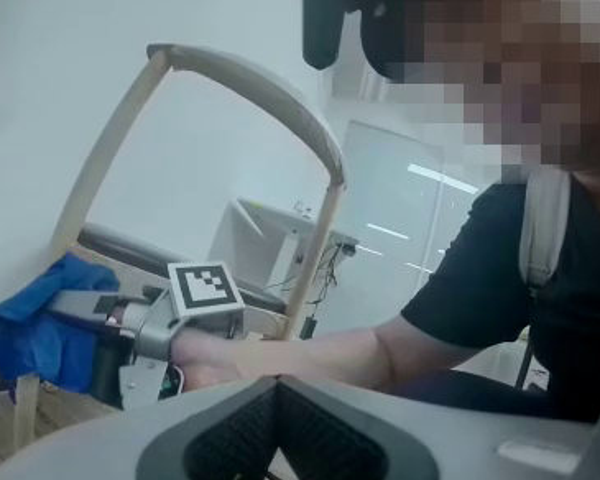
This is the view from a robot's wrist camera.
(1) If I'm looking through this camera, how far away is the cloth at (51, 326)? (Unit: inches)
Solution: 6.2 in.
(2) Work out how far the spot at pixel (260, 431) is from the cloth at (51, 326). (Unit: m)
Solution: 0.230 m.
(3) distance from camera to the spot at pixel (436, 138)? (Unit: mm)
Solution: 2402 mm.
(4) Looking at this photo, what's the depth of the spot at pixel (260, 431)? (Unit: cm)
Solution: 8.2 cm.
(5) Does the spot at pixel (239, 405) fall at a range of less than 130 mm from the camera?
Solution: Yes.
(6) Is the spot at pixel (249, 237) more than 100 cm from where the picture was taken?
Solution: Yes.
